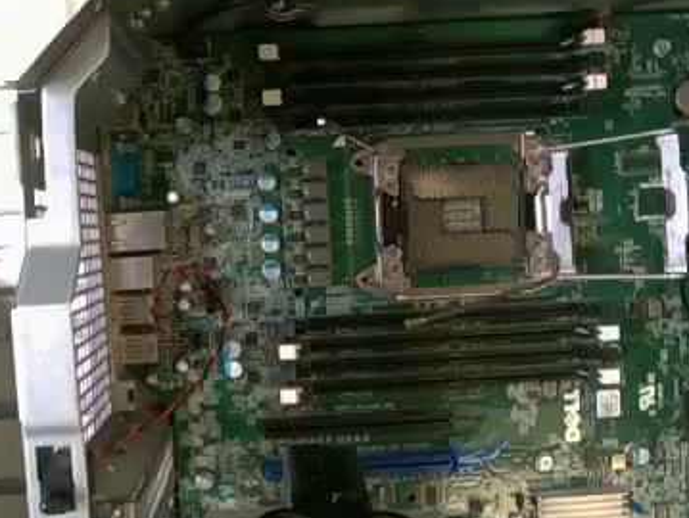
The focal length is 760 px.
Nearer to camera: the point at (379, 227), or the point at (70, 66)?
point at (70, 66)
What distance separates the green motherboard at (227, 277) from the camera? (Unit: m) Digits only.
0.358
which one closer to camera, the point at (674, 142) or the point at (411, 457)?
point at (674, 142)
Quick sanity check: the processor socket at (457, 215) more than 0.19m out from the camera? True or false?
true
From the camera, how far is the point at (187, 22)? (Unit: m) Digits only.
0.320
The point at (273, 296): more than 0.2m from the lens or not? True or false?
true
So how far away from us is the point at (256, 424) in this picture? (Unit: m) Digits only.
0.364
